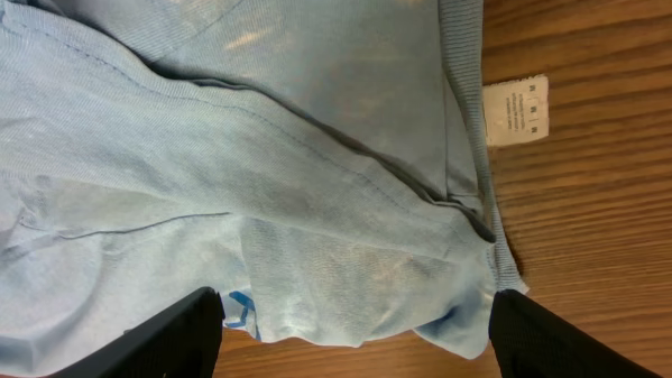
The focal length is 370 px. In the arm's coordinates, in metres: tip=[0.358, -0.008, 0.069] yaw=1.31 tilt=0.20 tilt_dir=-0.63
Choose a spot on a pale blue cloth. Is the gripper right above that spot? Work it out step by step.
Pale blue cloth: pixel (265, 181)
Going straight down, the gripper lands at: (369, 157)
Offset right in the picture ≈ -0.047 m
Offset up in the picture ≈ -0.015 m
Picture right, in the arm's axes = (cos(yaw), sin(yaw)) = (cos(1.31), sin(1.31)) = (0.258, 0.966)
Picture up, in the arm's axes = (-sin(yaw), cos(yaw)) = (-0.966, 0.258)
Move = offset right · picture right + offset up · picture up = -0.047 · (0.258, 0.966) + (-0.015) · (-0.966, 0.258) = (0.002, -0.049) m
Goal = tip + move = (0.358, -0.008) + (0.002, -0.049) = (0.360, -0.057) m
Distance to move = √(0.002² + (-0.049)²) = 0.049 m
Lined up (within 0.02 m)? 0.049 ≥ 0.02, so no
